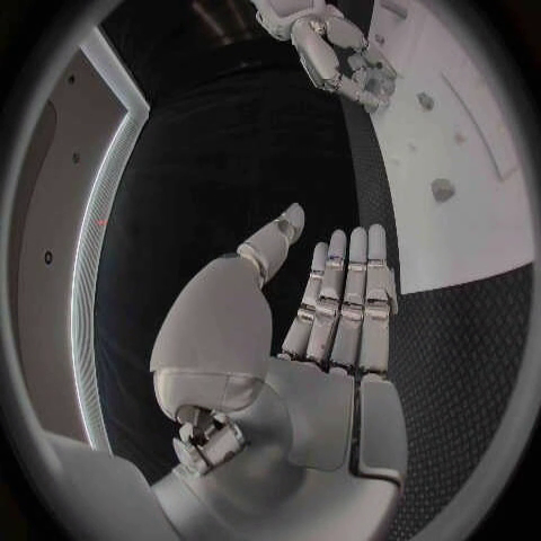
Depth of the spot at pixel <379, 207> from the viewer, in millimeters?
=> The spot at pixel <379, 207> sits about 230 mm away.
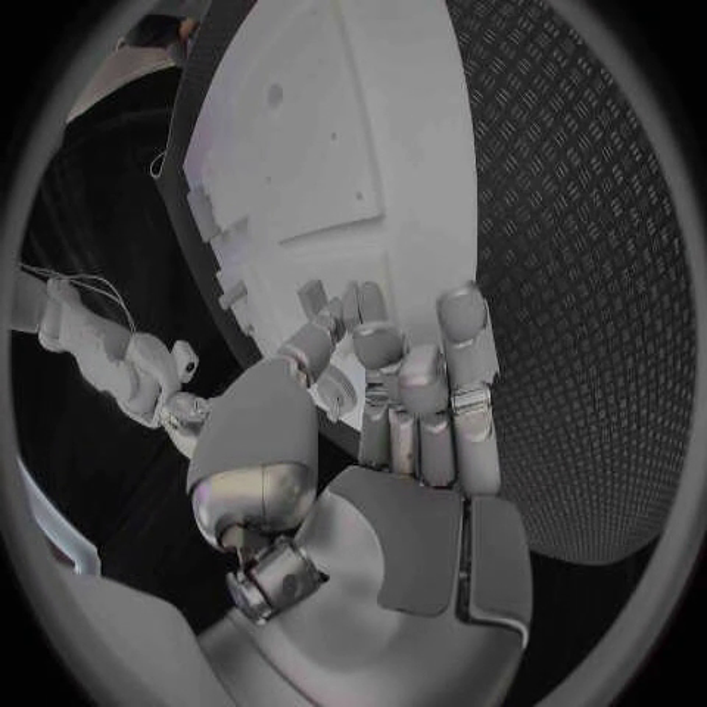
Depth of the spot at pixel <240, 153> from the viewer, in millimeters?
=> The spot at pixel <240, 153> sits about 126 mm away.
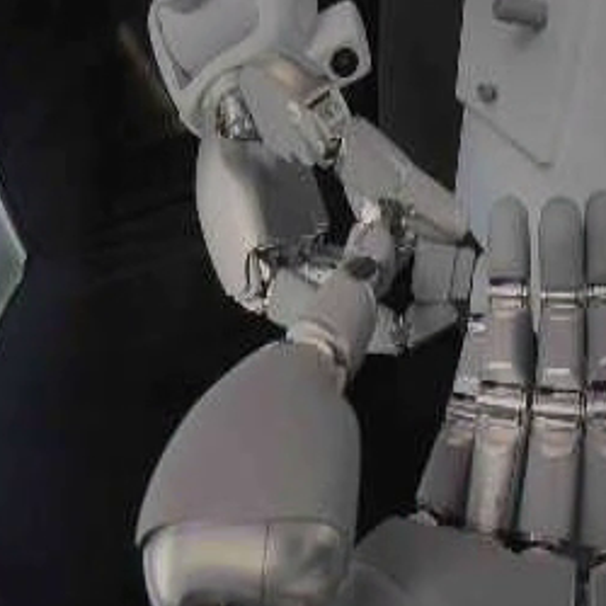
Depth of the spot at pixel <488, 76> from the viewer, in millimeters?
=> The spot at pixel <488, 76> sits about 222 mm away.
